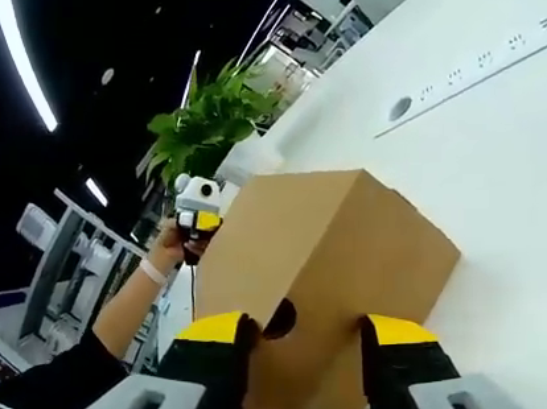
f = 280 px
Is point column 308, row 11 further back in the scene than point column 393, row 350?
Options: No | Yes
Yes

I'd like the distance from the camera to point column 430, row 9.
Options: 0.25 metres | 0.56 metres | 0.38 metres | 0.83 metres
0.38 metres

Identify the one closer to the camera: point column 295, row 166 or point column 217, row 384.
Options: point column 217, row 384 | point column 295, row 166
point column 217, row 384

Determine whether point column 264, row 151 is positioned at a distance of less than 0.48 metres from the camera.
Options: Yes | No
No

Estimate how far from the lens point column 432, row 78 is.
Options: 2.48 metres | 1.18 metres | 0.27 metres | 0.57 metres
0.27 metres

